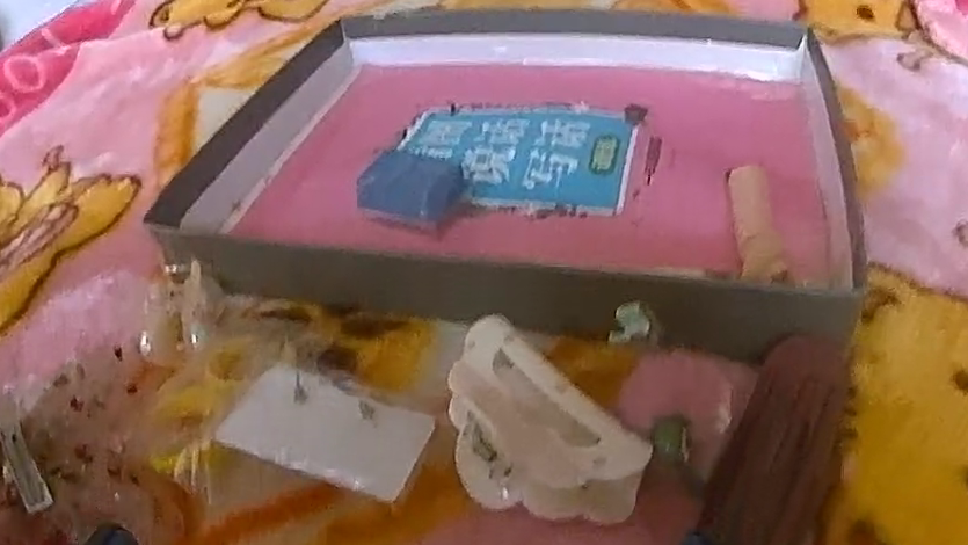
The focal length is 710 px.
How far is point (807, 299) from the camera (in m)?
0.21
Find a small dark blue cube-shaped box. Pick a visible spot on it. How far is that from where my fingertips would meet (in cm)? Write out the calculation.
Where the fingertips would meet: at (413, 541), depth ≈ 12.9 cm
Small dark blue cube-shaped box: at (402, 187), depth ≈ 31.2 cm
Forward = object depth - fingertip depth = 31.2 - 12.9 = 18.3 cm
Right of the fingertips ≈ -0.3 cm
Down from the fingertips ≈ -10.7 cm
Straight-line distance = sqrt(forward^2 + right^2 + down^2) = sqrt(18.3^2 + (-0.3)^2 + (-10.7)^2) = 21.2 cm
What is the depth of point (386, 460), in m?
0.22
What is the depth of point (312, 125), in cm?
41.8
